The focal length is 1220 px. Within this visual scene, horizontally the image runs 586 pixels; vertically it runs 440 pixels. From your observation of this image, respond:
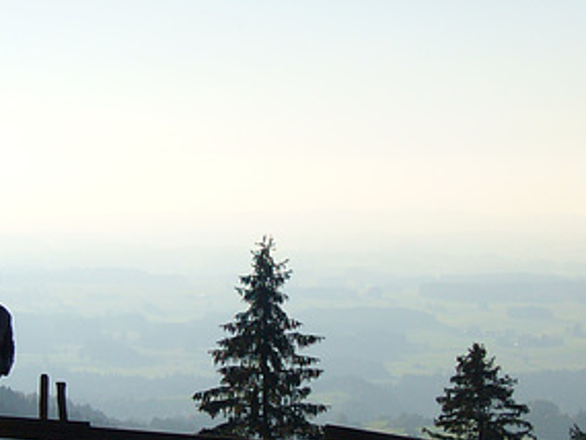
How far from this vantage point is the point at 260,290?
3905 centimetres

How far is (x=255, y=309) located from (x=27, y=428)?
25.3 m

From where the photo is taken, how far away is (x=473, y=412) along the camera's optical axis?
132 feet

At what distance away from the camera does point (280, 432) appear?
3698 cm

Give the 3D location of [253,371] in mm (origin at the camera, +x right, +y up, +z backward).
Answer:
(-1218, -4705, -37858)

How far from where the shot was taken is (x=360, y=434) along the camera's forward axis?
13.0 meters

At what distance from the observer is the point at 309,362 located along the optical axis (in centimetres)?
3813

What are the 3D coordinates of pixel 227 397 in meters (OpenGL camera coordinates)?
(-2.07, -5.61, -38.30)

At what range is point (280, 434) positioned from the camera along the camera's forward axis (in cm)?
3679

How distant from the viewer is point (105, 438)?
13.3 m

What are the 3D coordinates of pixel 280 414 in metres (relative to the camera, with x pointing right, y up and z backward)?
(-0.38, -5.97, -37.40)

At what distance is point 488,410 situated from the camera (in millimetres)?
40632

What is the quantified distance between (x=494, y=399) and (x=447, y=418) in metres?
1.69

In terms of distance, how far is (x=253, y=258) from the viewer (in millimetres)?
39342
